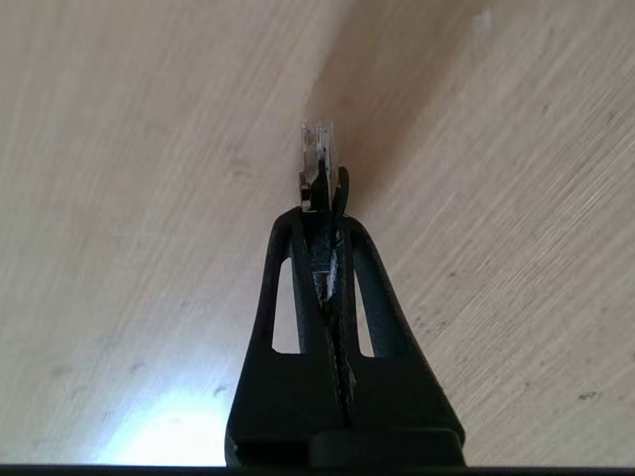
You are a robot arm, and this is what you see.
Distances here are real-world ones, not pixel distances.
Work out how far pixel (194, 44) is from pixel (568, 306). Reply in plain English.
About 0.142 meters apart.
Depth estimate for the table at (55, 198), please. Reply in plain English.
About 0.126 meters.
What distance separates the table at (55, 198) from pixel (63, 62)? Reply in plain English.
The distance is about 0.040 meters.
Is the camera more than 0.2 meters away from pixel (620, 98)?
nope
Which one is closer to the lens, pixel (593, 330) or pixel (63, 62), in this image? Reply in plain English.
Pretty sure it's pixel (63, 62).
